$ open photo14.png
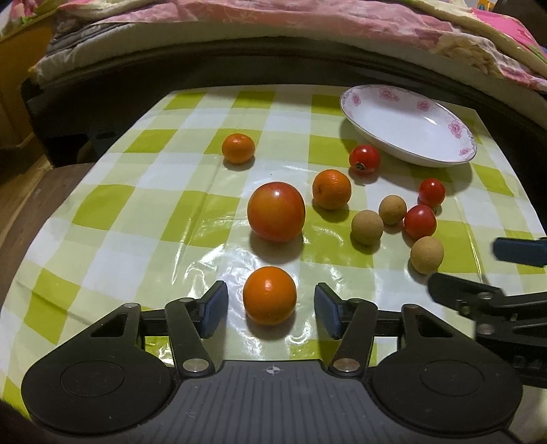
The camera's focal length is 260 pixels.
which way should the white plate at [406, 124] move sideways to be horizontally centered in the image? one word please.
Left.

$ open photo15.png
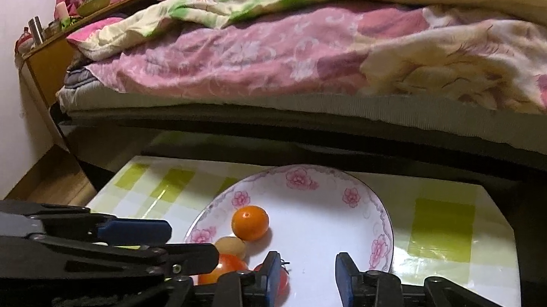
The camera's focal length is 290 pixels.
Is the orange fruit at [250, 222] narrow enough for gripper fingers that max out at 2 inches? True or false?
True.

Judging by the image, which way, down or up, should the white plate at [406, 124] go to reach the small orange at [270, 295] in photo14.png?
Down.

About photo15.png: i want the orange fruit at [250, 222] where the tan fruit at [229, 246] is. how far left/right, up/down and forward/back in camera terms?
Left: 0.6 inches; down: 0.8 inches; back: 0.5 inches.

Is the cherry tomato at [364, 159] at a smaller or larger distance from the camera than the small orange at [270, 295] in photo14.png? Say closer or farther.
Farther.

